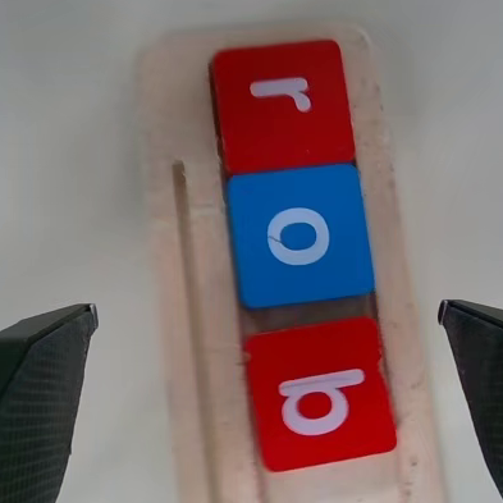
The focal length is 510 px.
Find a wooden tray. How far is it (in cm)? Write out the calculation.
Location: (182, 123)
Edge pixels: (161, 326), (412, 296)
Apparent size = sqrt((412 - 161)^2 + (326 - 296)^2) = 253 px
Actual size ≈ 6.1 cm
Depth = focal length * actual size / apparent size = 510 * 6.1 / 253 = 12.3 cm
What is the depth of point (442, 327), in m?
0.121
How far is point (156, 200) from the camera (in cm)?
12.6
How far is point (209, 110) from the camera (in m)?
0.130
